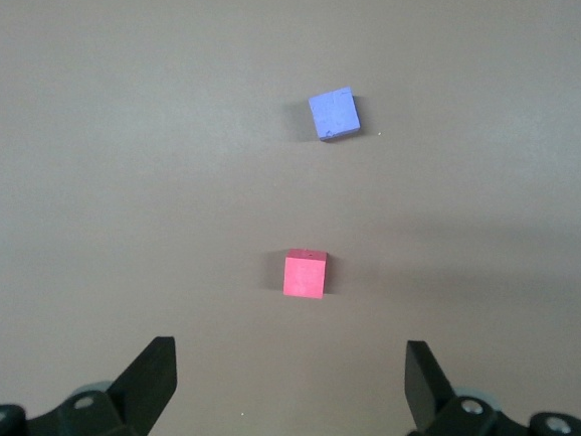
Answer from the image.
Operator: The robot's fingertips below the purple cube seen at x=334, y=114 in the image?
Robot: Yes
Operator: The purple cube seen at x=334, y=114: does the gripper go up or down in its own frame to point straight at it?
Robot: Up
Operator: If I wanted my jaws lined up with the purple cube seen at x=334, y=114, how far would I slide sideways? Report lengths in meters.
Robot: 0.036 meters right
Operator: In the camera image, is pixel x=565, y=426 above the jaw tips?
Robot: No
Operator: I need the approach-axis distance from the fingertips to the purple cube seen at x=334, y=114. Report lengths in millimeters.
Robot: Approx. 403 millimeters
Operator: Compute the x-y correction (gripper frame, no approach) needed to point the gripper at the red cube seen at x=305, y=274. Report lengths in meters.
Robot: 0.006 meters left / 0.063 meters down
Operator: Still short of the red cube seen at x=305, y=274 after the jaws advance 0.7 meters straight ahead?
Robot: No
